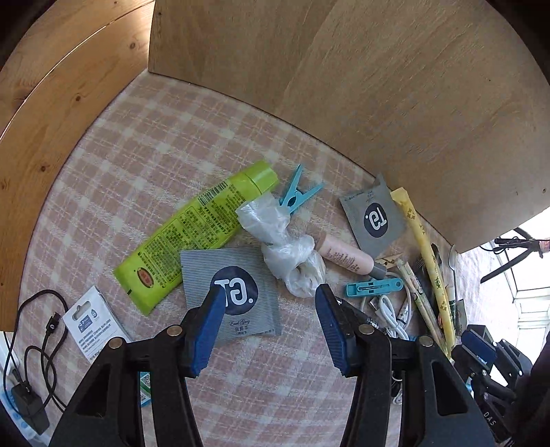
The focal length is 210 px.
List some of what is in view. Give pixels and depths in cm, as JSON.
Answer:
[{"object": "grey sachet", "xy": [237, 296], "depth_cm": 16.4}]

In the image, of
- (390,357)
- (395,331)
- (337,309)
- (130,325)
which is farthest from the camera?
(395,331)

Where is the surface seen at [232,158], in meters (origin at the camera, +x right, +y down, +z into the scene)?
(-0.040, -0.072, 0.196)

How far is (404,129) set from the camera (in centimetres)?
16.5

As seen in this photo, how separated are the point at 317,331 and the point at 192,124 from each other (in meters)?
0.244

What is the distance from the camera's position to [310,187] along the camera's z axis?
0.214 meters

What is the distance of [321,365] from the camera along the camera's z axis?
17.7cm

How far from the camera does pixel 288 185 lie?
0.207 meters

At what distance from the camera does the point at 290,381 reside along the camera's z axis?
16.4 cm

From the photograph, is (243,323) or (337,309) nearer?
(337,309)

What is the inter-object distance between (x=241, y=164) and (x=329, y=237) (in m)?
0.110

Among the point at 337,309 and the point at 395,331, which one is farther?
the point at 395,331

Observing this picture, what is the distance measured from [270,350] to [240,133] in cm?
21.5

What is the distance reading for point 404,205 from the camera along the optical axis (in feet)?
0.664

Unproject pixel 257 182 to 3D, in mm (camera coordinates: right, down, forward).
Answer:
(-13, -40, 169)

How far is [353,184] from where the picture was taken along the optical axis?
23.4 cm

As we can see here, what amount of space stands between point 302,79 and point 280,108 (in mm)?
47

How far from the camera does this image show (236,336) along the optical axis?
0.504 feet
